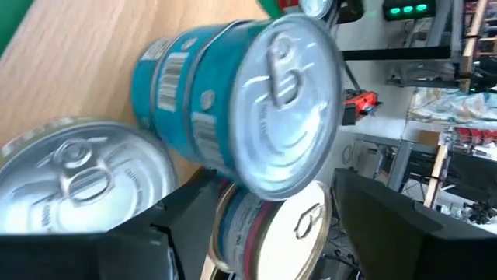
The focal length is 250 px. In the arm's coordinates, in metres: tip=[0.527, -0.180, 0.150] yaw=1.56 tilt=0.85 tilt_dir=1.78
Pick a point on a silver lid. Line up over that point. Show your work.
Silver lid: at (287, 101)
Going straight down, the gripper lands at: (261, 179)
Offset right in the image ~ 0.017 m
Offset up in the image ~ 0.034 m
Image right, in the arm's axes = (cos(yaw), sin(yaw)) = (cos(1.56), sin(1.56)) = (0.011, 1.000)
Image up, in the arm's axes = (-sin(yaw), cos(yaw)) = (-1.000, 0.011)
Move = offset right * image right + offset up * image up = 0.017 * (0.011, 1.000) + 0.034 * (-1.000, 0.011) = (-0.034, 0.017) m
Goal = tip + move = (0.527, -0.180) + (-0.034, 0.017) = (0.493, -0.163) m
Distance to move = sqrt((-0.034)**2 + 0.017**2) = 0.038 m
Lined up to begin with (within 0.02 m)? 0.038 >= 0.02, so no
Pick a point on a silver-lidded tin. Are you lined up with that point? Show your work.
Silver-lidded tin: at (78, 179)
Going straight down, the gripper lands at: (261, 179)
Offset right in the image ~ -0.054 m
Offset up in the image ~ -0.002 m
Image right, in the arm's axes = (cos(yaw), sin(yaw)) = (cos(1.56), sin(1.56)) = (0.011, 1.000)
Image up, in the arm's axes = (-sin(yaw), cos(yaw)) = (-1.000, 0.011)
Move = offset right * image right + offset up * image up = -0.054 * (0.011, 1.000) + (-0.002) * (-1.000, 0.011) = (0.001, -0.054) m
Goal = tip + move = (0.527, -0.180) + (0.001, -0.054) = (0.528, -0.234) m
Distance to move = sqrt(0.001**2 + (-0.054)**2) = 0.054 m
Lined up (within 0.02 m)? 0.054 >= 0.02, so no
